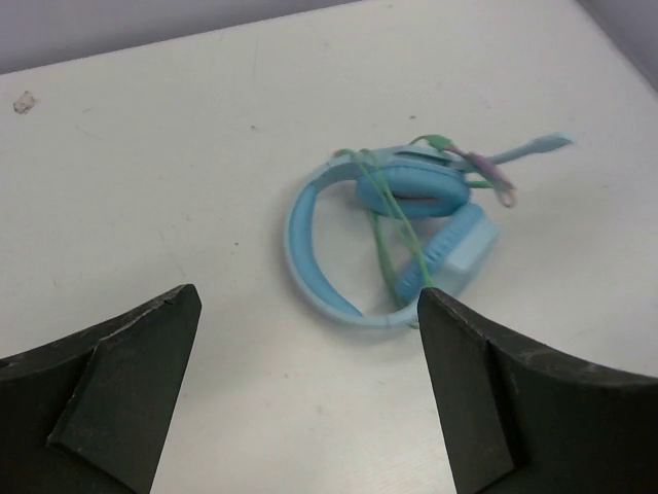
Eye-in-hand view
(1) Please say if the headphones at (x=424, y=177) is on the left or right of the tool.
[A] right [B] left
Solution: A
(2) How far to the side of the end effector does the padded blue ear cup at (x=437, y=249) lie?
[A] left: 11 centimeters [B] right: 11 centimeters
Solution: B
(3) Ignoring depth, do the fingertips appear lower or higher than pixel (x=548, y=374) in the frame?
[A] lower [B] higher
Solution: B
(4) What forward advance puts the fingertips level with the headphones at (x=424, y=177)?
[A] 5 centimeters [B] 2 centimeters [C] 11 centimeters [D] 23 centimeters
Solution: D
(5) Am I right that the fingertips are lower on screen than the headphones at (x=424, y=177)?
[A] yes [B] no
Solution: A
